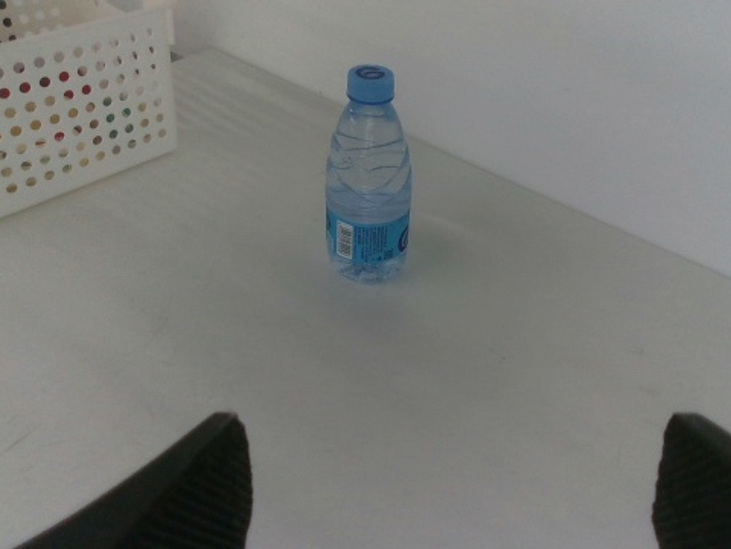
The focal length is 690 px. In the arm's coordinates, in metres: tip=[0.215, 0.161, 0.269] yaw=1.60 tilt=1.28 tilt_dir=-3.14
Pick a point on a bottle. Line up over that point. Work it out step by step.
Bottle: at (369, 174)
Going straight down, the gripper lands: below the picture
Offset right in the picture ≈ -0.034 m
Offset up in the picture ≈ 0.350 m
Picture right, in the arm's axes = (cos(yaw), sin(yaw)) = (cos(1.60), sin(1.60)) = (-0.029, 1.000)
Picture up, in the arm's axes = (-sin(yaw), cos(yaw)) = (-1.000, -0.029)
Move = offset right * picture right + offset up * picture up = -0.034 * (-0.029, 1.000) + 0.350 * (-1.000, -0.029) = (-0.349, -0.044) m
Goal = tip + move = (0.215, 0.161) + (-0.349, -0.044) = (-0.134, 0.117) m
Length of the move = sqrt((-0.349)^2 + (-0.044)^2) = 0.352 m
Lined up already (within 0.02 m)? 0.352 >= 0.02, so no
